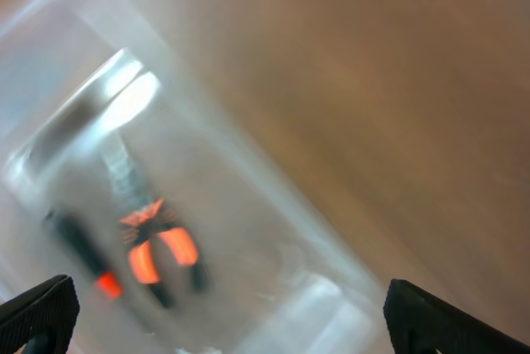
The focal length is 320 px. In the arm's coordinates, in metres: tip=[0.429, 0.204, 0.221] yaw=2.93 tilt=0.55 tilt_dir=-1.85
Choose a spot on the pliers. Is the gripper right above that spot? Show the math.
Pliers: at (145, 264)
Going straight down, the gripper lands at: (221, 237)
Error right in the picture ~ -0.077 m
Error up in the picture ~ -0.028 m
Picture right, in the arm's axes = (cos(yaw), sin(yaw)) = (cos(2.93), sin(2.93)) = (-0.978, 0.210)
Picture up, in the arm's axes = (-sin(yaw), cos(yaw)) = (-0.210, -0.978)
Move = error right * picture right + error up * picture up = -0.077 * (-0.978, 0.210) + (-0.028) * (-0.210, -0.978) = (0.081, 0.011) m
Goal = tip + move = (0.429, 0.204) + (0.081, 0.011) = (0.510, 0.215) m
Length of the move = sqrt(0.081**2 + 0.011**2) = 0.082 m
Lined up (within 0.02 m)? 0.082 >= 0.02, so no
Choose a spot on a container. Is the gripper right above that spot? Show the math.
Container: at (332, 294)
Going straight down, the gripper lands at: (221, 237)
Error right in the picture ~ 0.111 m
Error up in the picture ~ -0.057 m
Picture right, in the arm's axes = (cos(yaw), sin(yaw)) = (cos(2.93), sin(2.93)) = (-0.978, 0.210)
Picture up, in the arm's axes = (-sin(yaw), cos(yaw)) = (-0.210, -0.978)
Move = error right * picture right + error up * picture up = 0.111 * (-0.978, 0.210) + (-0.057) * (-0.210, -0.978) = (-0.097, 0.079) m
Goal = tip + move = (0.429, 0.204) + (-0.097, 0.079) = (0.332, 0.283) m
Length of the move = sqrt((-0.097)**2 + 0.079**2) = 0.125 m
Lined up (within 0.02 m)? 0.125 >= 0.02, so no
